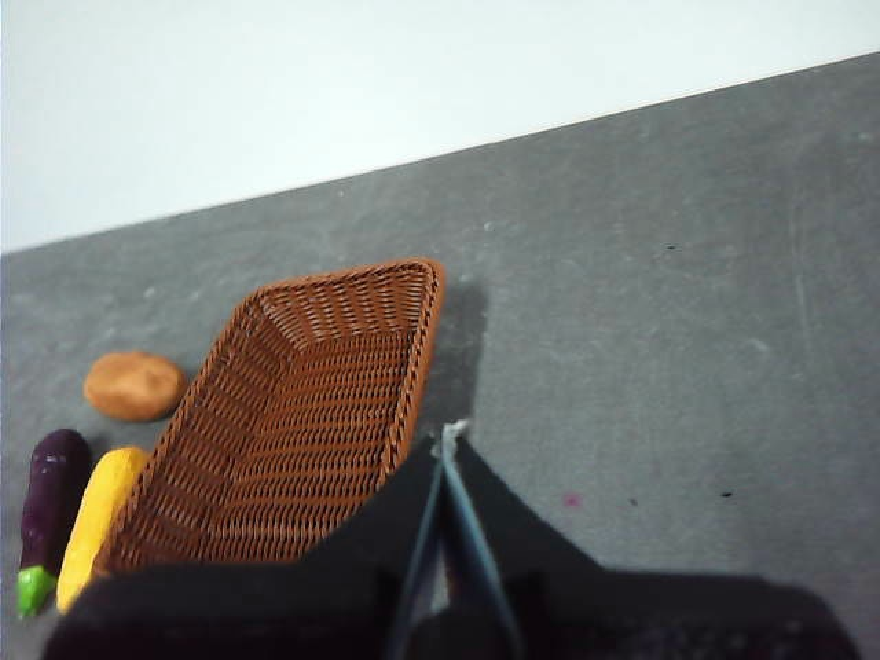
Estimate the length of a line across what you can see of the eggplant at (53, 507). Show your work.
Physical size ≈ 14.9 cm
Edges: (36, 612), (66, 429)
Apparent size = √((66 - 36)² + (612 - 429)²) = 185 px
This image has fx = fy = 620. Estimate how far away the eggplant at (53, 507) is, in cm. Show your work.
Distance = focal length × physical size / apparent size = 620 × 14.9 / 185 = 49.9 cm
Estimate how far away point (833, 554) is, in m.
0.319
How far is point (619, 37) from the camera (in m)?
0.676
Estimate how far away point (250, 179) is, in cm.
83.4
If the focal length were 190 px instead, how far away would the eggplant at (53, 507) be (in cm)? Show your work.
Distance = focal length × physical size / apparent size = 190 × 14.9 / 185 = 15.3 cm
